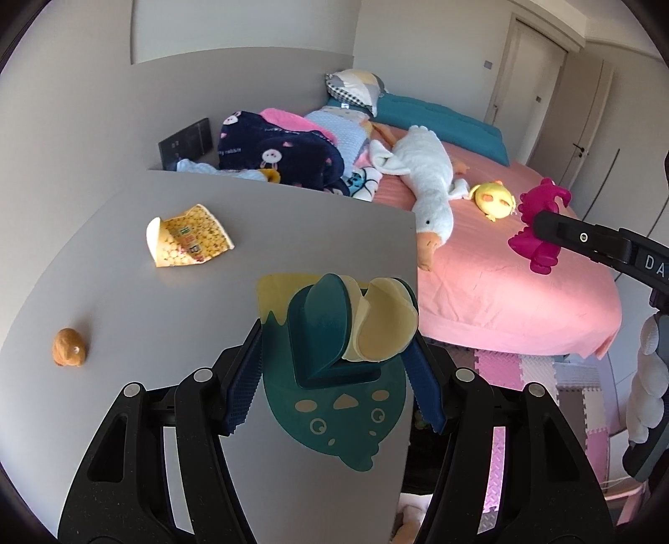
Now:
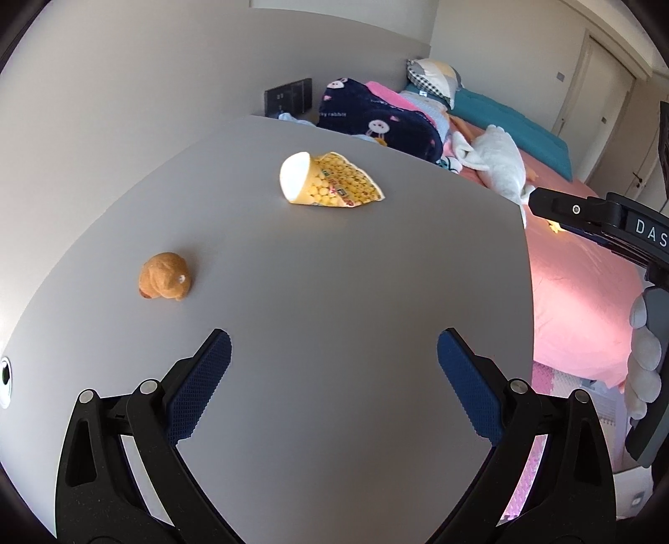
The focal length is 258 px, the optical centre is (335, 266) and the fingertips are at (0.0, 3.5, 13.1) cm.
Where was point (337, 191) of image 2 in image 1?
[190, 250]
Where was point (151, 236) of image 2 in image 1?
[58, 312]
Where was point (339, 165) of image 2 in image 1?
[201, 218]
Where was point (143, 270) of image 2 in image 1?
[53, 344]
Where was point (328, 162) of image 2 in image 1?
[192, 216]
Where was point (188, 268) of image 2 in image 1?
[82, 339]
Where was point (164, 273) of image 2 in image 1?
[63, 347]
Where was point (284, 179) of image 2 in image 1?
[149, 244]
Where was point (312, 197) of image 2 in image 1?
[166, 261]
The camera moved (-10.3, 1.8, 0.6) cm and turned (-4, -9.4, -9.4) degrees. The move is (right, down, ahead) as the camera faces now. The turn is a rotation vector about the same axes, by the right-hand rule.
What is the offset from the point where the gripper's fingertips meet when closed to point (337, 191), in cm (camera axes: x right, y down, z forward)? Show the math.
Match in image 1: (190, 250)
Lens distortion: too large to triangulate
Depth by eye ≈ 23.3 cm
Right of the camera = (x - centre x) * depth / focal length = (337 - 335) * 23.3 / 258 = 0.2 cm
Down from the camera = (y - centre y) * depth / focal length = (191 - 266) * 23.3 / 258 = -6.8 cm
From the fingertips = (right, down, depth) - fingertips = (0.2, -6.8, 23.3) - (0.0, 3.5, 13.1) = (0.2, -10.3, 10.2) cm
Between the fingers? no
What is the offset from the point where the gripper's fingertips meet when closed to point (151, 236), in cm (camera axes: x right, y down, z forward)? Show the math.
Match in image 1: (58, 312)
Lens distortion: too large to triangulate
Depth by eye ≈ 20.8 cm
Right of the camera ≈ -18.3 cm
Down from the camera ≈ -3.0 cm
From the fingertips = (right, down, depth) - fingertips = (-18.3, -3.0, 20.8) - (0.0, 3.5, 13.1) = (-18.3, -6.5, 7.7) cm
Between the fingers? no
